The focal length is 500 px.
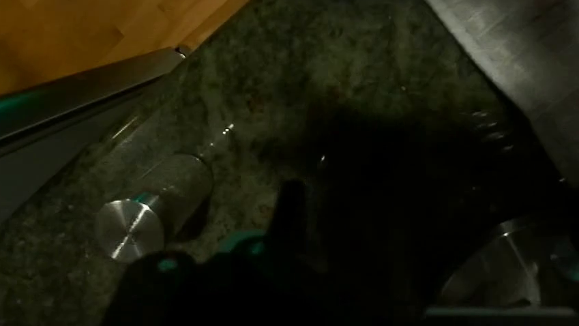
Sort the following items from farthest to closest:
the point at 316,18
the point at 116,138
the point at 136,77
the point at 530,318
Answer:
1. the point at 136,77
2. the point at 116,138
3. the point at 316,18
4. the point at 530,318

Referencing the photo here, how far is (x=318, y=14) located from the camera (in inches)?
13.22

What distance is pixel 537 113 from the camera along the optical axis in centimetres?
30.5

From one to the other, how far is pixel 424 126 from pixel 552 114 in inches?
3.30

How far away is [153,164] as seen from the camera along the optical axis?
1.304ft

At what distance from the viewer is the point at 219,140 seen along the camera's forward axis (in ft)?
1.25

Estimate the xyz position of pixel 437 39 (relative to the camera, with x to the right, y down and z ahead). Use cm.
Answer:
(9.9, -8.3, 32.6)

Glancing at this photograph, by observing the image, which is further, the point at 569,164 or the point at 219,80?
the point at 219,80

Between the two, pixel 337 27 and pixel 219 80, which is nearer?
pixel 337 27

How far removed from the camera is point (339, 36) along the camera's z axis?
33.8 centimetres

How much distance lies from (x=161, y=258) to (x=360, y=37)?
0.850 ft

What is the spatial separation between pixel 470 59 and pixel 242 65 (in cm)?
15.9

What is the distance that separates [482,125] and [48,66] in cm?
137.4

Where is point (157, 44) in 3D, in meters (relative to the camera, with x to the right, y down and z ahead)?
(-0.341, -0.311, 1.349)

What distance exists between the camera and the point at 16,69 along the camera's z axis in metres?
1.46

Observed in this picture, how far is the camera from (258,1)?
0.34 meters

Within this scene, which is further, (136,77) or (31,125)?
(136,77)

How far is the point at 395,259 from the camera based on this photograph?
1.266 ft

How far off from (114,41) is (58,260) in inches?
41.25

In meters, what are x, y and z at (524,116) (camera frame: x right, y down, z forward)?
(0.163, -0.032, 0.332)

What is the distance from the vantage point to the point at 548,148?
0.31 m

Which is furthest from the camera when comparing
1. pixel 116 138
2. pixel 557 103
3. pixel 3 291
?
pixel 3 291

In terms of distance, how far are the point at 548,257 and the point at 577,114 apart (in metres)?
0.10
